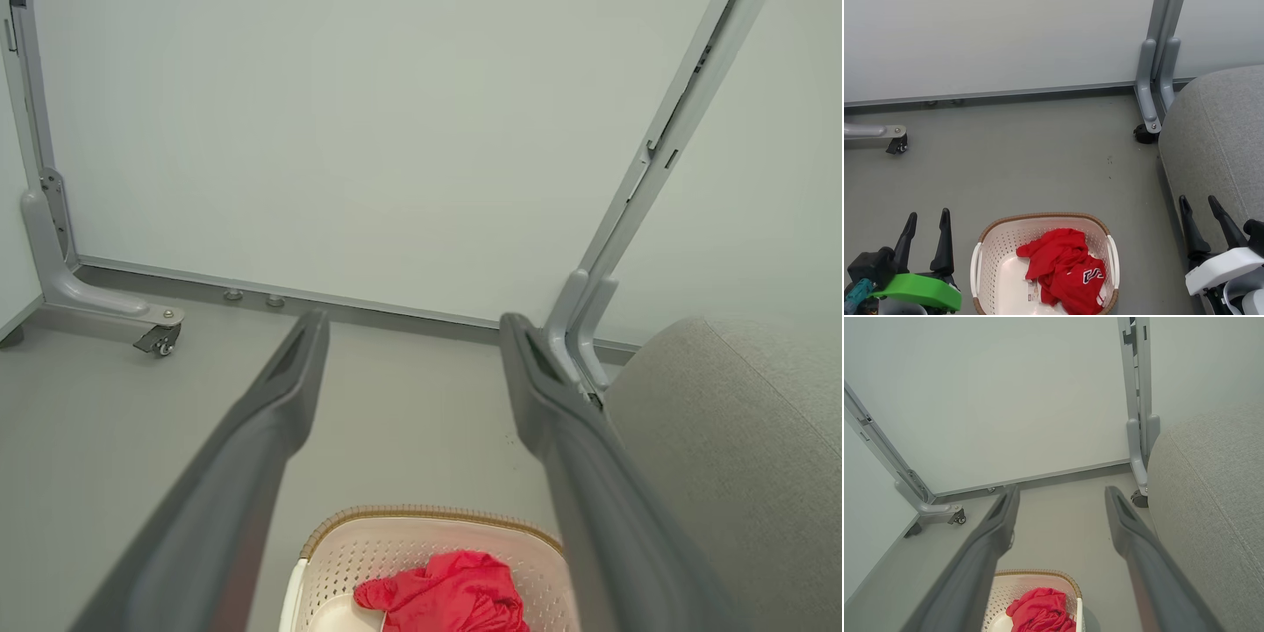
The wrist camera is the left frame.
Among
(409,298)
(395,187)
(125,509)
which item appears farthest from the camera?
(409,298)

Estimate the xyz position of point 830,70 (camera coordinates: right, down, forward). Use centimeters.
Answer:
(68.2, -40.7, 69.0)

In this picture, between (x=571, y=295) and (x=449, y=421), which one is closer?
(x=449, y=421)

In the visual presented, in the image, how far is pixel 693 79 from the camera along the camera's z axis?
0.689 m

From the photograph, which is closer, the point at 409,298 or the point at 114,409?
the point at 114,409

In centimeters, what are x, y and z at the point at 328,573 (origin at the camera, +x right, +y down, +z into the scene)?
(-9.8, 27.4, 45.8)

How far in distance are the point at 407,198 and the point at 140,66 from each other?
17.51 inches

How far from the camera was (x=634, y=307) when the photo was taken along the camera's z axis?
94.9cm

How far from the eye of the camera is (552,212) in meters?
0.794

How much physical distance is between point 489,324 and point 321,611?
610 mm

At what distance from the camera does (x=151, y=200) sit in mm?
693

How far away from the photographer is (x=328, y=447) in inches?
26.08

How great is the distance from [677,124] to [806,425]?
515mm

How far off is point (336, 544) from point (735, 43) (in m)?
0.904

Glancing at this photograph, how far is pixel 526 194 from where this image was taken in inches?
30.21

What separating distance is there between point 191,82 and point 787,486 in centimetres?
89.4

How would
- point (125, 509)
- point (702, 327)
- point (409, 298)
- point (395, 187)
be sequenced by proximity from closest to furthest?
point (125, 509), point (702, 327), point (395, 187), point (409, 298)

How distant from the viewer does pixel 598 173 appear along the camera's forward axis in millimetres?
760

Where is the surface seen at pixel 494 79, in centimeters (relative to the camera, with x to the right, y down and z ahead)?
(11.2, -36.3, 64.9)

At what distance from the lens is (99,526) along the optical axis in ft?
1.606

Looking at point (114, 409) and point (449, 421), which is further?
point (449, 421)

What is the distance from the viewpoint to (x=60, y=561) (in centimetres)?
45.0

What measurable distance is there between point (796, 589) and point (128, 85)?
1.007 metres
